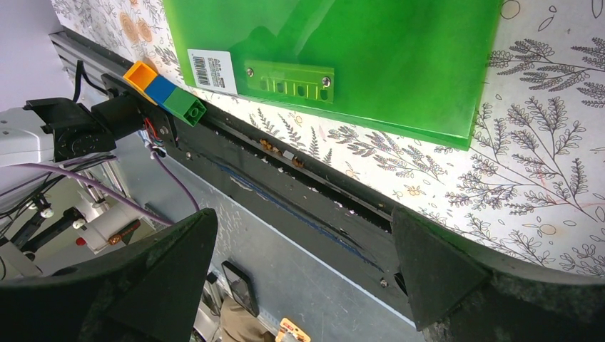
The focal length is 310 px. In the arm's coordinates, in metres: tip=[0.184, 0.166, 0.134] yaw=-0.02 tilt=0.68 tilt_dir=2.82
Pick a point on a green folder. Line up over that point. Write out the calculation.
Green folder: at (370, 63)
Spot straight below the gripper: (409, 112)
Error right in the picture ≈ -0.037 m
Error up in the picture ≈ 0.028 m
Picture right, in the arm's axes = (cos(yaw), sin(yaw)) = (cos(-0.02), sin(-0.02)) = (1.000, -0.020)
Picture up, in the arm's axes = (-sin(yaw), cos(yaw)) = (0.020, 1.000)
Move = error right × picture right + error up × picture up = -0.037 × (1.000, -0.020) + 0.028 × (0.020, 1.000) = (-0.036, 0.029) m
Target = tip + move = (0.184, 0.166) + (-0.036, 0.029) = (0.148, 0.195) m
Distance to move = √((-0.036)² + 0.029²) = 0.046 m
Lined up before the move (within 0.02 m)? 0.046 ≥ 0.02, so no
